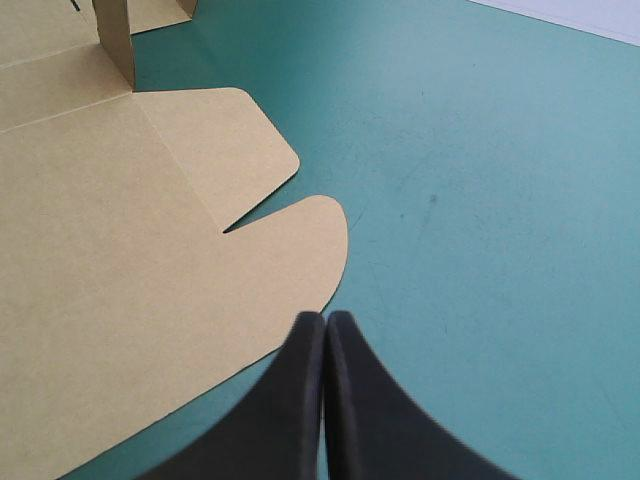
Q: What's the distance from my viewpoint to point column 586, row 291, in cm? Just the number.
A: 39.4
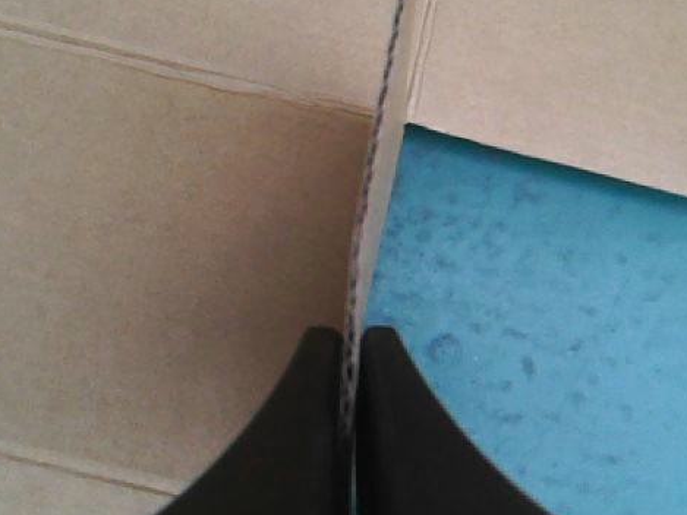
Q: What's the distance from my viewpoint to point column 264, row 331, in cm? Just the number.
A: 19.4
